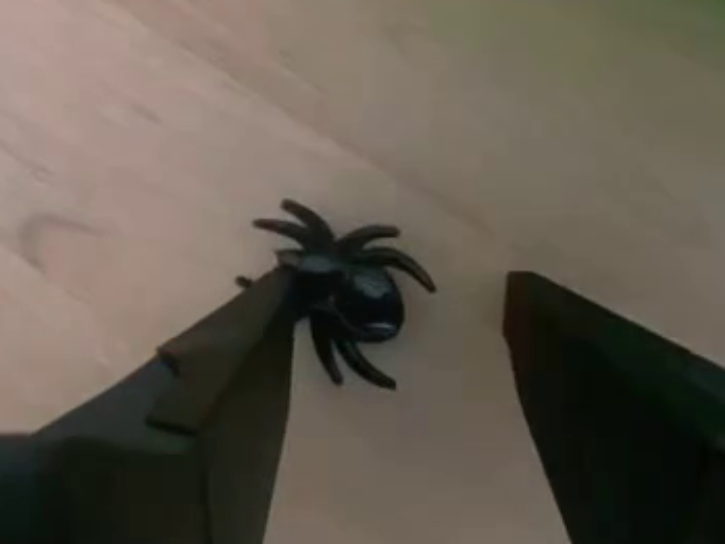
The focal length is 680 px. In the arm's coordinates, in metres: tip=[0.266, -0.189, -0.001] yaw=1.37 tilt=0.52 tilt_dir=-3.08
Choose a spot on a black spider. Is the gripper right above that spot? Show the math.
Black spider: at (344, 297)
Where the gripper would land: (398, 296)
Offset right in the image: about -0.009 m
Offset up in the image: about -0.001 m
Image right, in the arm's axes = (cos(yaw), sin(yaw)) = (cos(1.37), sin(1.37)) = (0.199, 0.980)
Image up, in the arm's axes = (-sin(yaw), cos(yaw)) = (-0.980, 0.199)
Move = offset right * image right + offset up * image up = -0.009 * (0.199, 0.980) + (-0.001) * (-0.980, 0.199) = (-0.001, -0.009) m
New position = tip + move = (0.266, -0.189) + (-0.001, -0.009) = (0.265, -0.198) m
Length of the move = sqrt((-0.001)^2 + (-0.009)^2) = 0.009 m
Lined up (within 0.02 m)? 0.009 < 0.02, so yes
